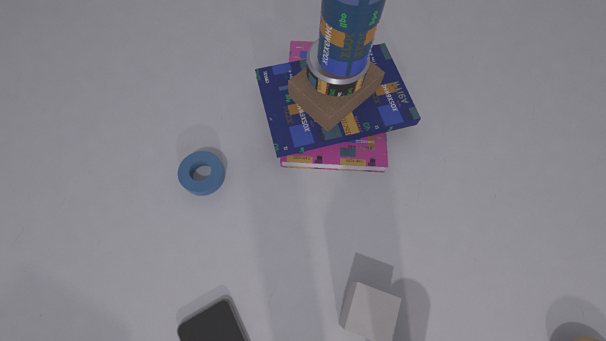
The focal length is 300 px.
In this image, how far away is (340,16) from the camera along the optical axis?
0.967 feet

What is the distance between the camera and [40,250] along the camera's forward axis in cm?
40.4

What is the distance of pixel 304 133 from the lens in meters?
0.43

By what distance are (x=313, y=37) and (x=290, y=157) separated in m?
0.26

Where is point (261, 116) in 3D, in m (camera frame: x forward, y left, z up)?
(0.488, 0.069, 0.090)

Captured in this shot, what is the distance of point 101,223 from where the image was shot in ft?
1.38

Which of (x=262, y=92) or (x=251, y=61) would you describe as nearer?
(x=262, y=92)

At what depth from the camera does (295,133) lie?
431 millimetres

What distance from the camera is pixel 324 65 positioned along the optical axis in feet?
1.21

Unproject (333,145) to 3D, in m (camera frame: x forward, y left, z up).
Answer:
(0.445, -0.045, 0.037)

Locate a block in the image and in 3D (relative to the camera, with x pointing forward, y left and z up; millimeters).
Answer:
(370, 312), at (333, -76, -160)

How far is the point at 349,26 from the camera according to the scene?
30.2cm

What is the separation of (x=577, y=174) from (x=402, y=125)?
0.28 m

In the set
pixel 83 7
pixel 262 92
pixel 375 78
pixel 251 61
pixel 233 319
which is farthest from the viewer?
pixel 83 7

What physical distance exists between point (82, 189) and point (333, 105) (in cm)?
38.8

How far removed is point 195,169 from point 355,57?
0.916ft

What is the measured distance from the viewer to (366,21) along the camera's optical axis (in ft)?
0.98

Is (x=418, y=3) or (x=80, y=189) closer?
(x=80, y=189)
